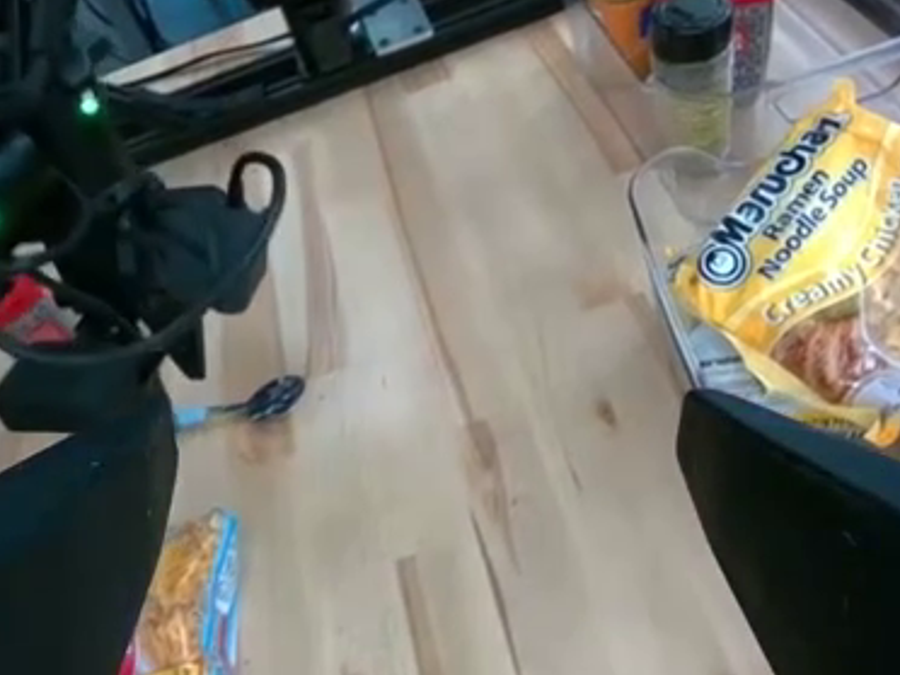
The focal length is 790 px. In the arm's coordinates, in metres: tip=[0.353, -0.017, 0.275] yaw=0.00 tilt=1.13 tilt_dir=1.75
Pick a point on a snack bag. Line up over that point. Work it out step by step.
Snack bag: pixel (886, 231)
Where the gripper would land: below the image
Offset right in the image ≈ 0.147 m
Offset up in the image ≈ 0.183 m
Image right, in the arm's axes = (cos(yaw), sin(yaw)) = (cos(0.00), sin(0.00)) = (1.000, 0.000)
Image up, in the arm's axes = (-sin(yaw), cos(yaw)) = (0.000, 1.000)
Move = offset right * image right + offset up * image up = 0.147 * (1.000, 0.000) + 0.183 * (0.000, 1.000) = (0.147, 0.183) m
New position = tip + move = (0.353, -0.017) + (0.147, 0.183) = (0.500, 0.166) m
Distance to move = sqrt(0.147^2 + 0.183^2) = 0.235 m
Lined up already (within 0.02 m)? 0.235 >= 0.02, so no
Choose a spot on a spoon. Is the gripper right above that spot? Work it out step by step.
Spoon: pixel (272, 402)
Where the gripper would land: below the image
Offset right in the image ≈ -0.172 m
Offset up in the image ≈ 0.216 m
Image right, in the arm's axes = (cos(yaw), sin(yaw)) = (cos(0.00), sin(0.00)) = (1.000, 0.000)
Image up, in the arm's axes = (-sin(yaw), cos(yaw)) = (0.000, 1.000)
Move = offset right * image right + offset up * image up = -0.172 * (1.000, 0.000) + 0.216 * (0.000, 1.000) = (-0.172, 0.216) m
New position = tip + move = (0.353, -0.017) + (-0.172, 0.216) = (0.181, 0.199) m
Distance to move = sqrt((-0.172)^2 + 0.216^2) = 0.276 m
Lined up (within 0.02 m)? 0.276 >= 0.02, so no
